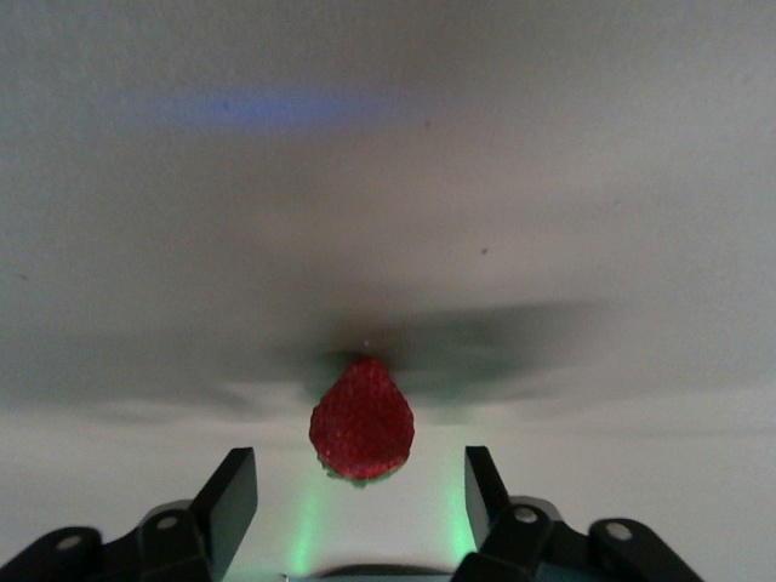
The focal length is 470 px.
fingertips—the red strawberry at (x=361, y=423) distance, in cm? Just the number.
3.5
